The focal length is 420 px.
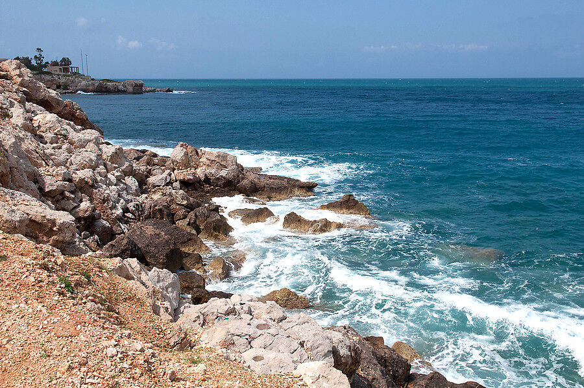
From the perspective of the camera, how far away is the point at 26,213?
1280cm

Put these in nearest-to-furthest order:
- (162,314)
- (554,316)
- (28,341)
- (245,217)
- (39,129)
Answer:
(28,341), (162,314), (554,316), (39,129), (245,217)

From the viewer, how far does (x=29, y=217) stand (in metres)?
12.6

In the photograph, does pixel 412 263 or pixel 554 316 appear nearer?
pixel 554 316

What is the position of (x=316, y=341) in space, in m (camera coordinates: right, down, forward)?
(0.61, 3.61, 10.39)

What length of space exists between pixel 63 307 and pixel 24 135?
13.6m

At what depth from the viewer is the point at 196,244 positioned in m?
21.5

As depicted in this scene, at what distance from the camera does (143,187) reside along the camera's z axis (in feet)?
82.4

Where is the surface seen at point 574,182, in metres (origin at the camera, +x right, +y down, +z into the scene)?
(23.16, -0.93, 34.78)

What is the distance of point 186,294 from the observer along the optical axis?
16531 millimetres

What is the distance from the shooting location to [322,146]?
5084 centimetres

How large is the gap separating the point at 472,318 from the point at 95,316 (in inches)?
560

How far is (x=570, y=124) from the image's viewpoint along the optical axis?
64.4 metres

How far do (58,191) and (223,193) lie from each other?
12.9m

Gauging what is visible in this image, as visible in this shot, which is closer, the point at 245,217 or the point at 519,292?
the point at 519,292

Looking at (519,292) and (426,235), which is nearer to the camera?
(519,292)

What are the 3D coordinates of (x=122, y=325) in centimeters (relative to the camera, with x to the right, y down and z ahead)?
(-396, 307, 993)

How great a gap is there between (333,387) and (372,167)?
3367cm

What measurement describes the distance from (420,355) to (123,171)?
1814cm

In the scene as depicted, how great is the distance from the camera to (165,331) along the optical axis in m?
10.4

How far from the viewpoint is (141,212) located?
2231cm

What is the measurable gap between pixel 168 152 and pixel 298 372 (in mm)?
35758

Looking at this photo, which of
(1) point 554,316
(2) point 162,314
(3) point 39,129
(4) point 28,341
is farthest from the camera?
(3) point 39,129
